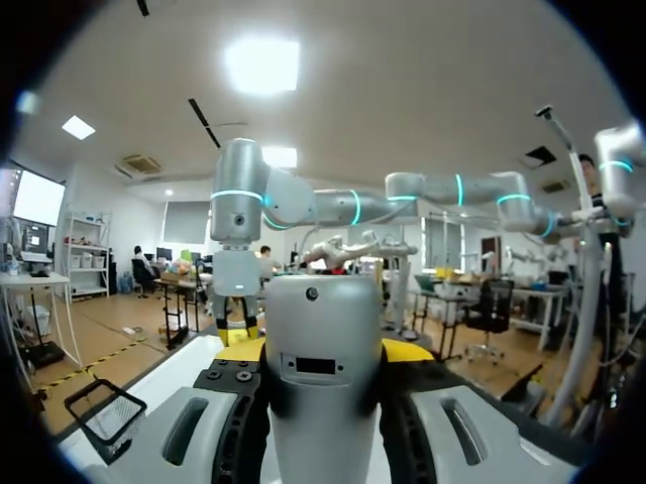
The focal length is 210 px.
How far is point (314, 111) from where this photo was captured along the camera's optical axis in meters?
2.028

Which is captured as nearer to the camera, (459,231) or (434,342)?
(434,342)

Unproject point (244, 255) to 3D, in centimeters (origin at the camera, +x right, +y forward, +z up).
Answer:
(-14.3, 34.8, -1.0)

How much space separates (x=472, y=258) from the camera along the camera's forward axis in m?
4.249

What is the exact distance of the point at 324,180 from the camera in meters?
4.077

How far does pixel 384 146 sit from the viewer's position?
271.3 centimetres

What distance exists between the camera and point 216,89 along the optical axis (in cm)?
146.6

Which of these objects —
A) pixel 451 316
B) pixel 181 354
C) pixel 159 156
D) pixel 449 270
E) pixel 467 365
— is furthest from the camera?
pixel 449 270

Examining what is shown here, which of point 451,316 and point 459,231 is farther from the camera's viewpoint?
point 459,231

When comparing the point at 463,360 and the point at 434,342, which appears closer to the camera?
the point at 463,360

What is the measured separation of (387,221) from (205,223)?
4.841 m

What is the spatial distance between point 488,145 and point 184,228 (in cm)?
608.1

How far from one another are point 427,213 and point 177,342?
204.80 inches

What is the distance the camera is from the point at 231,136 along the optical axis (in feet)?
7.940

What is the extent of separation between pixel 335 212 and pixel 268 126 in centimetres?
239.8

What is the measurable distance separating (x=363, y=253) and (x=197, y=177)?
3805 millimetres

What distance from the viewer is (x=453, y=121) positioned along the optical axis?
1850 millimetres

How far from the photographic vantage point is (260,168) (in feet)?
1.176

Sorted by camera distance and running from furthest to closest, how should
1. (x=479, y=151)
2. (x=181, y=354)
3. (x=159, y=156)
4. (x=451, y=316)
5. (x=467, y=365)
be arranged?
(x=159, y=156) → (x=479, y=151) → (x=451, y=316) → (x=467, y=365) → (x=181, y=354)

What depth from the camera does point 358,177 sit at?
12.732ft

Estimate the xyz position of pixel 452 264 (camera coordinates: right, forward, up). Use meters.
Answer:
(2.923, 4.420, -0.352)

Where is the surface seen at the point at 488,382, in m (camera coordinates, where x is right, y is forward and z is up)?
(1.435, 1.229, -1.196)

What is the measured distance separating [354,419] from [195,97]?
2.619 m
